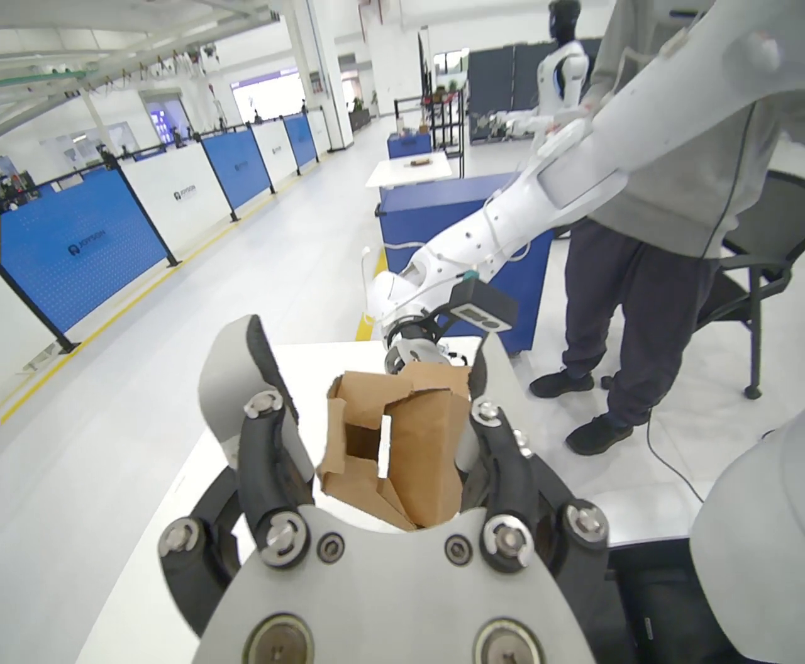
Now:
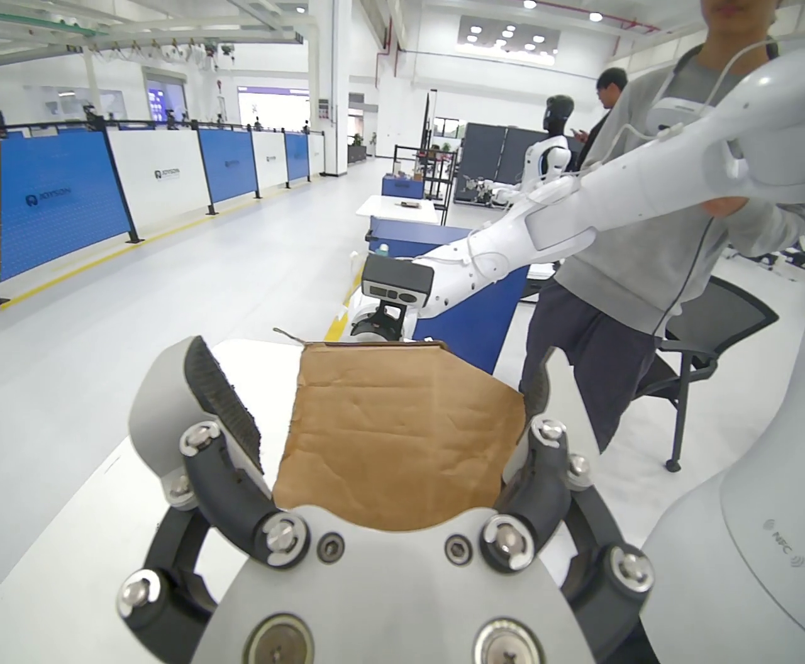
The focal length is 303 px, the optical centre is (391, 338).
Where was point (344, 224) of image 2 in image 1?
[361, 197]
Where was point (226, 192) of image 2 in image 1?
[243, 196]
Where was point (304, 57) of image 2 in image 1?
[285, 34]
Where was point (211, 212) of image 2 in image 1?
[234, 219]
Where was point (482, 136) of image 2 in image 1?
[487, 63]
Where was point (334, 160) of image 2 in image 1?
[338, 133]
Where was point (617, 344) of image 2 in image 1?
[667, 275]
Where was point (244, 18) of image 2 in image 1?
[218, 13]
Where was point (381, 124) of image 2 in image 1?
[378, 79]
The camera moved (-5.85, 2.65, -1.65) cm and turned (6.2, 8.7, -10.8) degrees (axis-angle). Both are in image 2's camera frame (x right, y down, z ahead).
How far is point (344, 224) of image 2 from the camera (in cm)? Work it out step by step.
Same point in image 1: (361, 197)
Lens distortion: small
With the camera's turn undone = (361, 197) rotated by (-6.2, -8.7, 10.8) degrees = (340, 225)
Parallax in x = 340 - 344 = -4 px, too small to triangulate
Estimated depth ≈ 403.0 cm
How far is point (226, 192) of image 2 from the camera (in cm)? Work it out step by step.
Same point in image 1: (243, 196)
Lens distortion: small
With the camera's turn undone = (243, 196) rotated by (-6.2, -8.7, 10.8) degrees = (219, 195)
Parallax in x = 219 - 226 = -7 px, too small to triangulate
Estimated depth ≈ 406.0 cm
